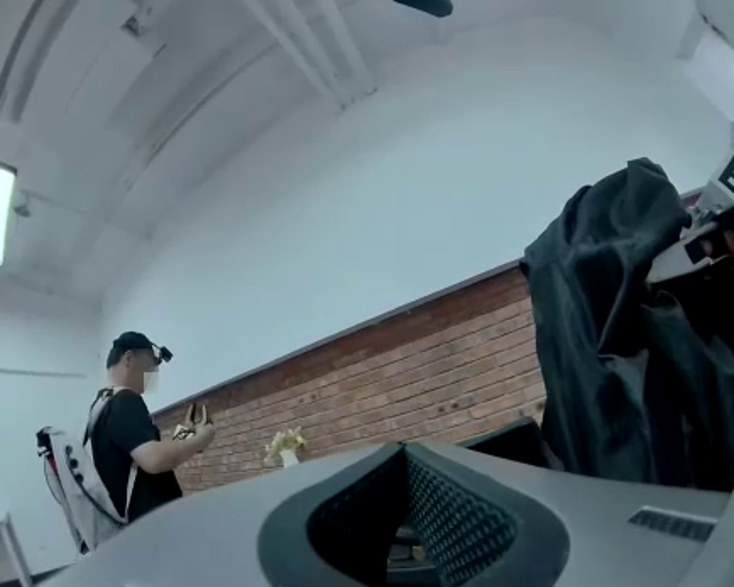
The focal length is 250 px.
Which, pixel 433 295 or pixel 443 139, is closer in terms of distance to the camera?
pixel 433 295

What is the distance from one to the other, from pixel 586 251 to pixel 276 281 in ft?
4.441

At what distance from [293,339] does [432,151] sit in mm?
1144

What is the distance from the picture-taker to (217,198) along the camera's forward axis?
71.05 inches

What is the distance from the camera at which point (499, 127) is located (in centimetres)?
106.5

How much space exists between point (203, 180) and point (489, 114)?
220.6 cm

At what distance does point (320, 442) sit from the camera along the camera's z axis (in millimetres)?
1162

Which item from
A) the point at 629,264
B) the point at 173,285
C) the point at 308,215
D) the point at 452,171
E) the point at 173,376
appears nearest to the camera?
the point at 629,264

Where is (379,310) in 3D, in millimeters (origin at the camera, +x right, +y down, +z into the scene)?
(53, 71, 1073)

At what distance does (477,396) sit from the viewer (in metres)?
0.929

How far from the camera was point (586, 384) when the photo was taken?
0.526ft

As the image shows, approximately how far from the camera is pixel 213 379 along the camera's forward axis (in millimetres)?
1397

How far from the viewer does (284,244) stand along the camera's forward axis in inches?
54.38

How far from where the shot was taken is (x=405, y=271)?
1071 millimetres

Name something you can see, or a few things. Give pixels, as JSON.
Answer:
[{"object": "garment", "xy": [651, 345]}]

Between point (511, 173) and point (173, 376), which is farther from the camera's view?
point (173, 376)

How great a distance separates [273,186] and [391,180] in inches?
31.32

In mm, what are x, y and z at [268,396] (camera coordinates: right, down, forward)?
(-577, 578, 1358)
